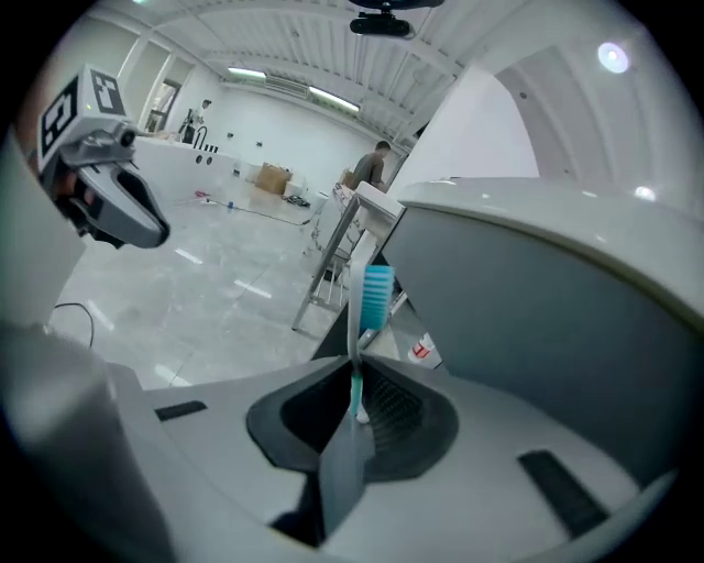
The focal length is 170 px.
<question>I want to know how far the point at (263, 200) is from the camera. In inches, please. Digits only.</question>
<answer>106.8</answer>
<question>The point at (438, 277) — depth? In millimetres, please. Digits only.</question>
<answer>111</answer>
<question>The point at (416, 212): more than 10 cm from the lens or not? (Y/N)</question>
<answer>Y</answer>
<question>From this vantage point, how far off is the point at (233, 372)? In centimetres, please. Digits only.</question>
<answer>52.7</answer>
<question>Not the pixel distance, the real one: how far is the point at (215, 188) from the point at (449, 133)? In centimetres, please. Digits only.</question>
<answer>291.2</answer>
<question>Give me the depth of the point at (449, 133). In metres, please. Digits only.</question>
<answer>0.995</answer>
